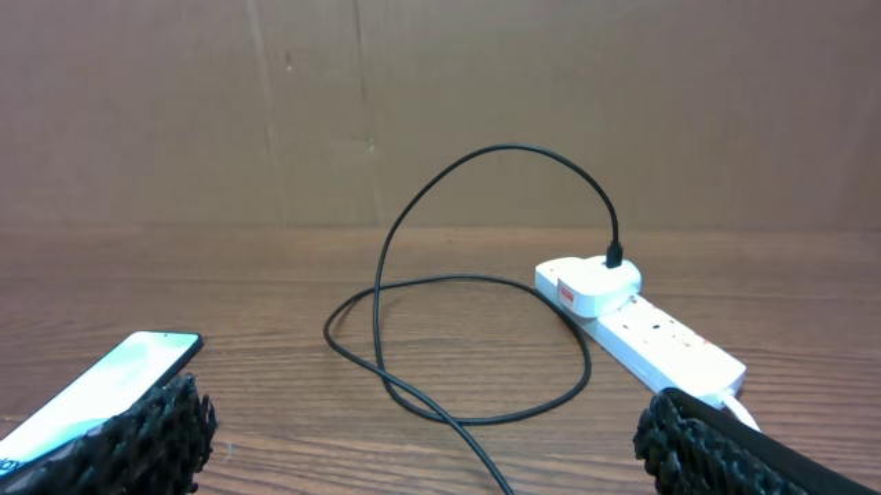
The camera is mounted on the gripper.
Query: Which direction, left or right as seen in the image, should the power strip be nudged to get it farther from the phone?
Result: right
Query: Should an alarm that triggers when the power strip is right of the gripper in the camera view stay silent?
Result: no
